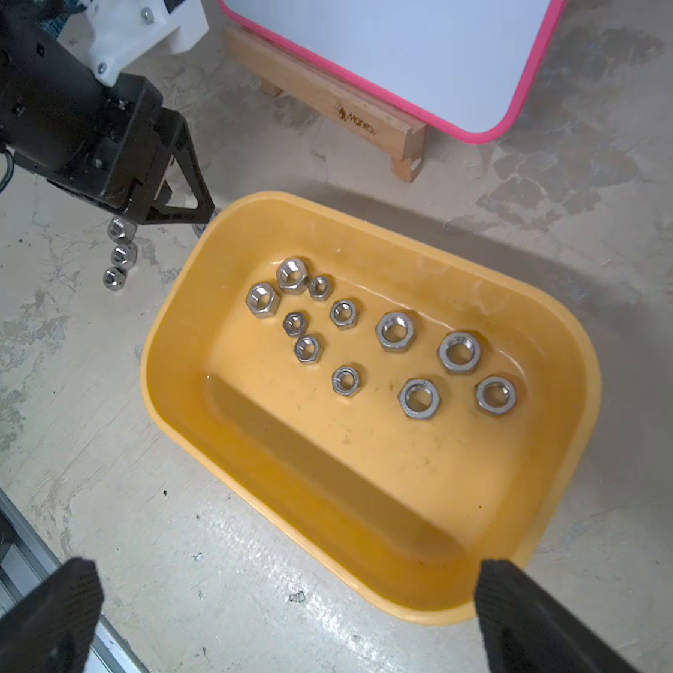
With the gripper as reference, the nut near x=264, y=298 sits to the left.
